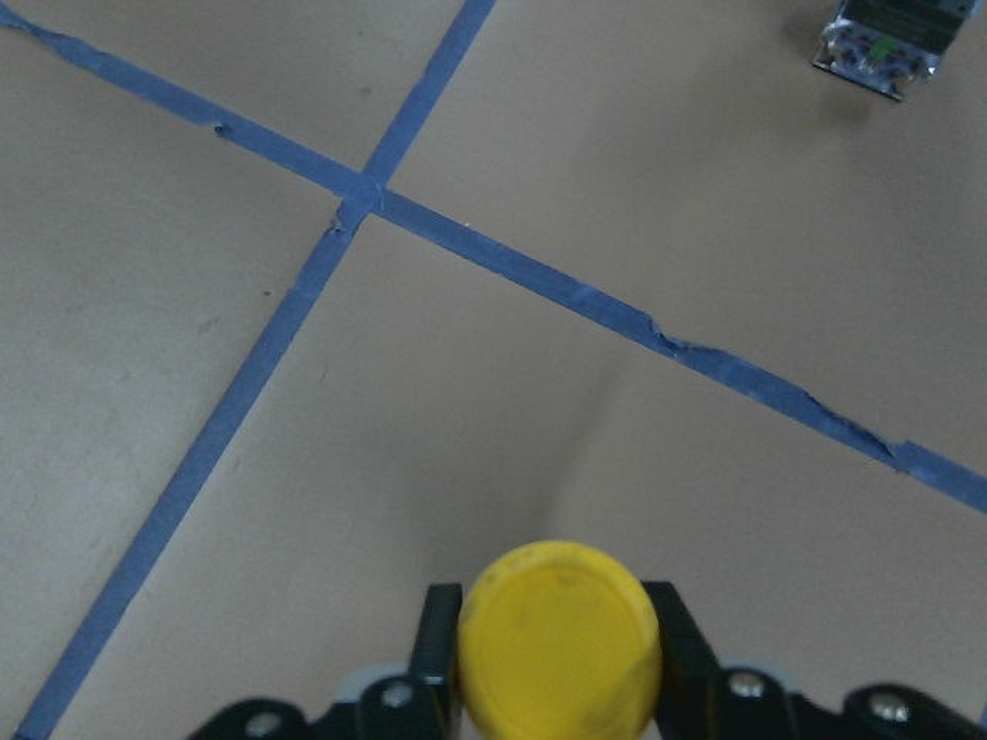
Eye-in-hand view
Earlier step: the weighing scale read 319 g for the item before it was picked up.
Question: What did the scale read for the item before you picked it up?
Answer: The scale read 319 g.

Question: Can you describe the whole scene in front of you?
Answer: My black gripper is holding a round yellow object above a plain greyish-brown surface. Strips of blue tape cross on the surface, and some of their edges are torn. Part of a dark, shiny object shows in the top right corner.

Question: Is 0.09 m more than the distance from the fingertips to the yellow cap at (559, 635)? Return a boolean.
Answer: True

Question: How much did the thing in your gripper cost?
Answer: I can't tell what it cost from a photo.

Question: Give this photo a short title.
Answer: Gripper Holding a Yellow Object

